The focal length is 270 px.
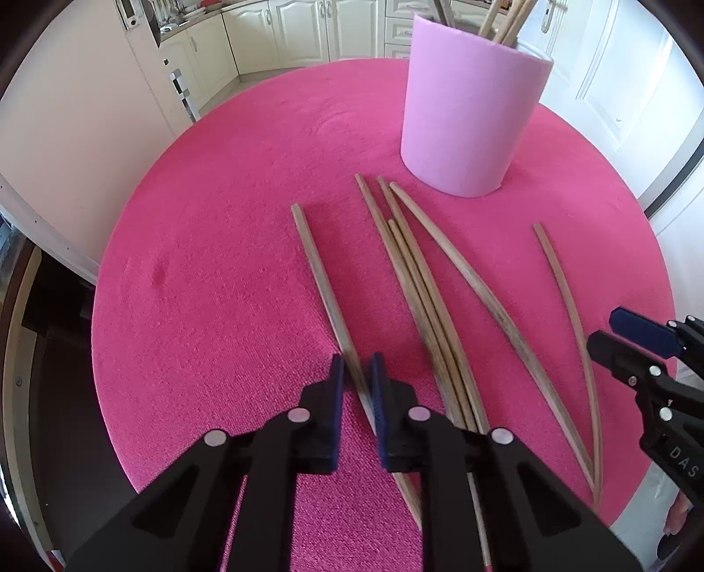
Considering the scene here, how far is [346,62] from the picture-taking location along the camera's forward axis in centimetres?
26.5

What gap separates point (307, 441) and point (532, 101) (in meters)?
0.18

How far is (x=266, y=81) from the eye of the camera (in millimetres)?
250

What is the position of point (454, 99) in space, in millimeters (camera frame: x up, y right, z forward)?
(100, 51, 106)

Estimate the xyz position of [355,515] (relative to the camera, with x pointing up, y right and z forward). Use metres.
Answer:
(-0.106, 0.000, 0.099)

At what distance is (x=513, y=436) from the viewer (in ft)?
0.21

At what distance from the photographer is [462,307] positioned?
0.449ft

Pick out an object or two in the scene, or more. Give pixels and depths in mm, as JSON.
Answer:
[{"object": "pink table", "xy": [198, 264], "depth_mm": 151}, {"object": "cup", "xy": [467, 118], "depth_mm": 112}, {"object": "single outer stick", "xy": [562, 281], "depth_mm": 138}]

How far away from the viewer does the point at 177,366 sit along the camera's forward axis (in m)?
0.13

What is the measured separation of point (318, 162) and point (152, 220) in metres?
0.14

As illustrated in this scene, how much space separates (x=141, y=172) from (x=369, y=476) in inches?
16.61

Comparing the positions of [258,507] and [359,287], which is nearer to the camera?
[258,507]

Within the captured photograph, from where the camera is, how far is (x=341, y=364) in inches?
4.55

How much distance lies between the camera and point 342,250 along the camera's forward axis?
5.94 inches

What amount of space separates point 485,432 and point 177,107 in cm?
52.3

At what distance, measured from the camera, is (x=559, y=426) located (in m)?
0.11

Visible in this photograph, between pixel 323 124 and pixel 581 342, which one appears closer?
pixel 581 342

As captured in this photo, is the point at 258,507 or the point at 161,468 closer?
the point at 258,507
